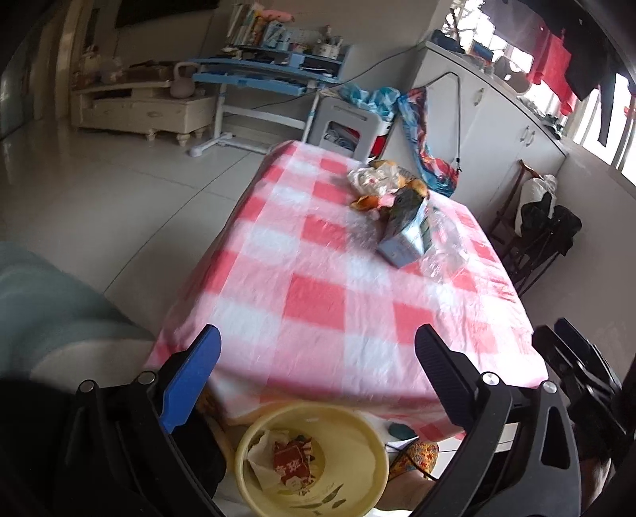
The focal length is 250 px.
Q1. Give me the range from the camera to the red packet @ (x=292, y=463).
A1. 15.0 in.

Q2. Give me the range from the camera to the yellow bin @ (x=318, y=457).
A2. 16.0 in.

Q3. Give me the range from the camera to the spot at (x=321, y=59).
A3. 41.1 in.

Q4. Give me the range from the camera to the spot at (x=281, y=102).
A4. 52.2 in.

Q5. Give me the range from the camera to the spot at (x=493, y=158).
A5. 43.9 in.

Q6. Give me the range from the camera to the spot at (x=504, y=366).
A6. 8.8 in.

